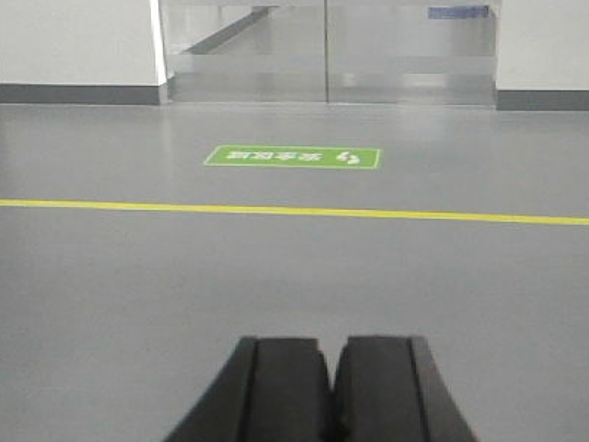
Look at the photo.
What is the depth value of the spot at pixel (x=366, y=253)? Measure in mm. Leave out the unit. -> 2218
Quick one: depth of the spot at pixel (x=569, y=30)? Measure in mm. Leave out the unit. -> 3484
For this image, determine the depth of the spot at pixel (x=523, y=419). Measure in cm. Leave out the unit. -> 149.6
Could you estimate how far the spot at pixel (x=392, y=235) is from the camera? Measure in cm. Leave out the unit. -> 232.3
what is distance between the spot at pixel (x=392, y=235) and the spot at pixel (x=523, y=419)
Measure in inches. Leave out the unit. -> 35.8
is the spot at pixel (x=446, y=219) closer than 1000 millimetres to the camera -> Nope
